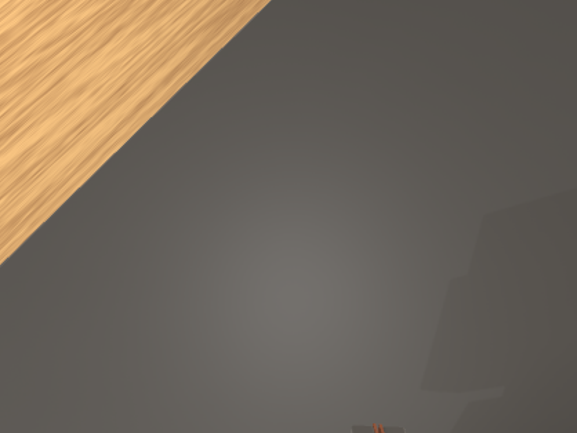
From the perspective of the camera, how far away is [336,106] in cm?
26.3

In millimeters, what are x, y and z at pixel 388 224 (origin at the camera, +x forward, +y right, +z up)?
(236, 36, -3)

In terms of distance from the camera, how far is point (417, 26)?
0.284m

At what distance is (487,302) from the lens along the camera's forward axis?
0.222 meters

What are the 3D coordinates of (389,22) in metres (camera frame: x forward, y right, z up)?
(0.285, 0.044, 0.083)

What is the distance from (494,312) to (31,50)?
1.829ft

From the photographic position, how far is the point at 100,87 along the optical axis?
75.4 cm

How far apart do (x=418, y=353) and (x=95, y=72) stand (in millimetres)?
616

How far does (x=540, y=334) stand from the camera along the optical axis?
216mm

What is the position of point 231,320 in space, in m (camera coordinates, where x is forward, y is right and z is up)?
(0.218, -0.019, -0.034)

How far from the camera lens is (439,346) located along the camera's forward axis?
0.214 meters

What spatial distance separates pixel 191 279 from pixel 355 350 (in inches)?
2.37

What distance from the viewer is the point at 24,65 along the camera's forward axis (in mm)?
638

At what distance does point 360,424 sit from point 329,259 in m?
0.056

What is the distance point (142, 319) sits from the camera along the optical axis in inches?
8.61

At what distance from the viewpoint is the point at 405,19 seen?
0.938 feet

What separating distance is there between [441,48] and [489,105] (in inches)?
1.33
